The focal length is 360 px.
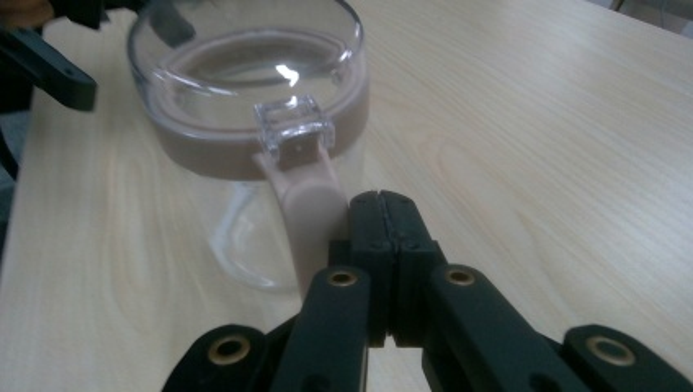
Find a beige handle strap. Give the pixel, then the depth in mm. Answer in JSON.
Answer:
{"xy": [312, 214], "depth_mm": 93}

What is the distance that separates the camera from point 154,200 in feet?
0.688

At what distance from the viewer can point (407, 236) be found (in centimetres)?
8.3

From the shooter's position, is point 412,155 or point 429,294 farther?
point 412,155

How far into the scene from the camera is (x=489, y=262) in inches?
7.09

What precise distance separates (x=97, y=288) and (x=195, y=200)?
0.066 meters

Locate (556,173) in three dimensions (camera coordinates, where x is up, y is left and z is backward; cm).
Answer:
(1.4, -13.3, -22.3)

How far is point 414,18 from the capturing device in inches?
15.37

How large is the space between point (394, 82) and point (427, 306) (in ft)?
0.841

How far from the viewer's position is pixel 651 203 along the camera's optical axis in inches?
8.12

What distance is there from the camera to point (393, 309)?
0.259 feet

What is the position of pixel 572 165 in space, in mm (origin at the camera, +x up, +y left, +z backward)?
(20, -147, -229)

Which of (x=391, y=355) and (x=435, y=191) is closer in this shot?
(x=391, y=355)

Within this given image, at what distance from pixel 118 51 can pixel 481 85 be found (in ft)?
1.105

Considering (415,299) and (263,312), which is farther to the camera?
(263,312)

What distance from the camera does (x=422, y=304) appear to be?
76 mm

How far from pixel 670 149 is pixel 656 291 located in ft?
0.416

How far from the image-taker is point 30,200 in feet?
0.687
